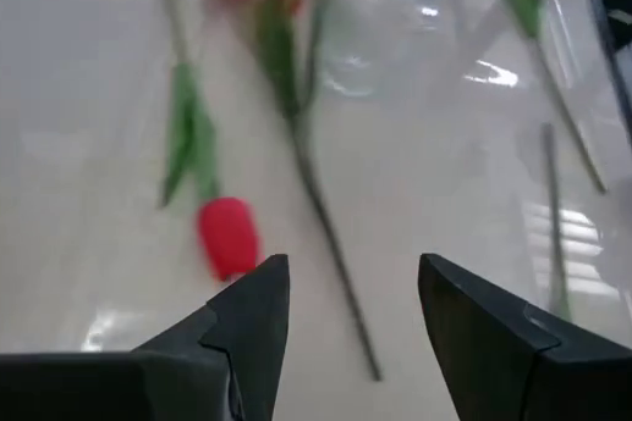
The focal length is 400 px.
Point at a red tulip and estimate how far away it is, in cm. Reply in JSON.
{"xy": [226, 237], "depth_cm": 21.5}
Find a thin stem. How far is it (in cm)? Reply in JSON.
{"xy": [338, 261], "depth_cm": 25.7}
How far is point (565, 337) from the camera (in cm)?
6.2
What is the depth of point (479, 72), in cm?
38.5
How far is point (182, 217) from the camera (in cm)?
23.6
